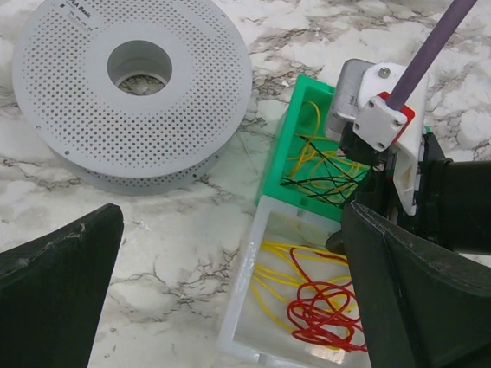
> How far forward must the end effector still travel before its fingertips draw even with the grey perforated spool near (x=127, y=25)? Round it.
23 centimetres
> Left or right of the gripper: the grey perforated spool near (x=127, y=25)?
Left
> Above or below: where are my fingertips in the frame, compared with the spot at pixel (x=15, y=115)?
Below
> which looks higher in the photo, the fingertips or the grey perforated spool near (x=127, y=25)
The grey perforated spool near (x=127, y=25)
